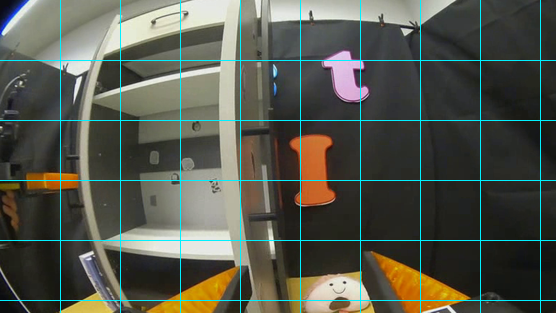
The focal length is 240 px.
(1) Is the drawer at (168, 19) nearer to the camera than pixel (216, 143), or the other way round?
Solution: the drawer at (168, 19)
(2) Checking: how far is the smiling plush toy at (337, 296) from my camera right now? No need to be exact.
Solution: 0.37 m
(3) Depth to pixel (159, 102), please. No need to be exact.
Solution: 0.42 m
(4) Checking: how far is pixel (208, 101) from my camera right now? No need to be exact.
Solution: 0.44 m
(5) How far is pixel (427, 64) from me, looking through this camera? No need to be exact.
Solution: 0.50 m
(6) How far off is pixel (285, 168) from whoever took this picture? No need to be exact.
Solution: 0.57 m
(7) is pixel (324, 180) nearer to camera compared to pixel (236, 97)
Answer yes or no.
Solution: no
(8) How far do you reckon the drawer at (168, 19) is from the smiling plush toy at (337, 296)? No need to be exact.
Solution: 0.69 m
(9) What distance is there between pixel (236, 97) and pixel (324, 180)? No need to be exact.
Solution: 0.45 m
